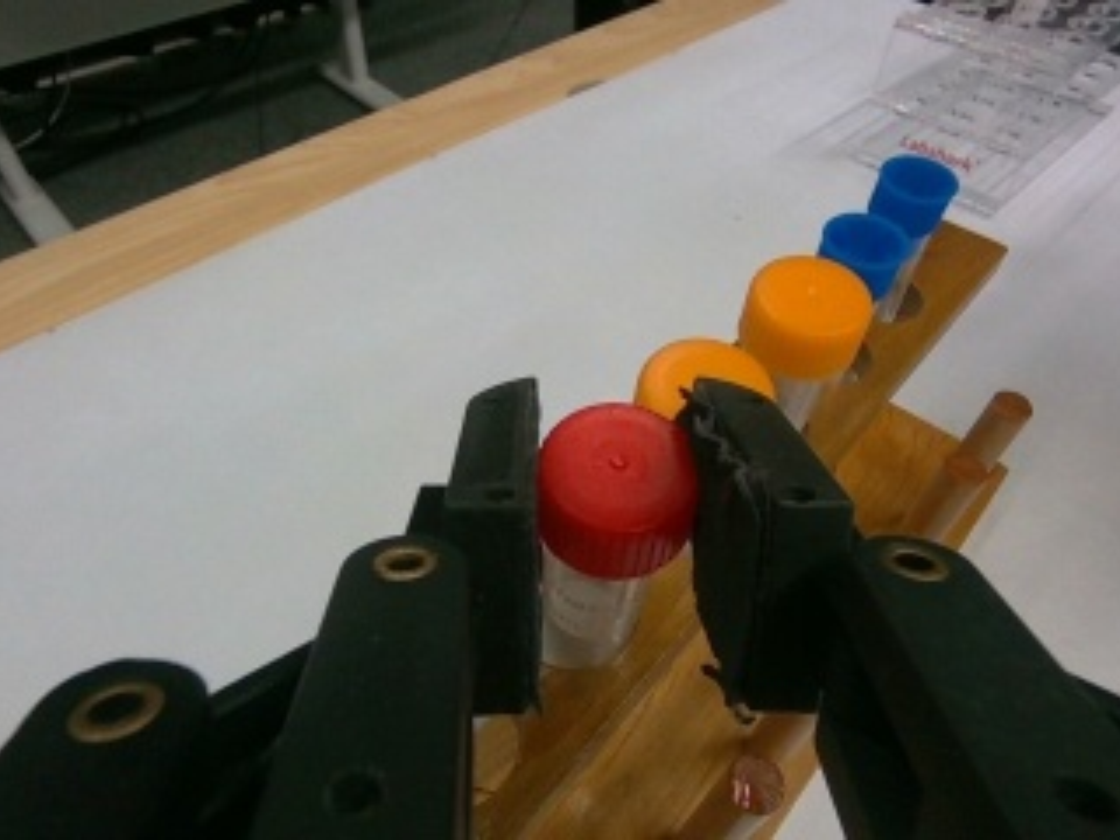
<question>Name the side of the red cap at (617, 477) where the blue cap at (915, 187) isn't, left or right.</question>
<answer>left</answer>
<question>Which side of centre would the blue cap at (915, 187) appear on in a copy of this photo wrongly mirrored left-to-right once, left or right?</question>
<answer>left</answer>
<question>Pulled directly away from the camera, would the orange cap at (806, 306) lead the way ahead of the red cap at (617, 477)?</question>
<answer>yes</answer>
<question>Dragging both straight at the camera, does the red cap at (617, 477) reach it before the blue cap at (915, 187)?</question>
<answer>yes</answer>
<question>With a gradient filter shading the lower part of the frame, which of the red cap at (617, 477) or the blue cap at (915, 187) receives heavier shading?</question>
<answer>the red cap</answer>
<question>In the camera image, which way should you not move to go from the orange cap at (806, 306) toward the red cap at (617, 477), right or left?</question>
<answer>right</answer>
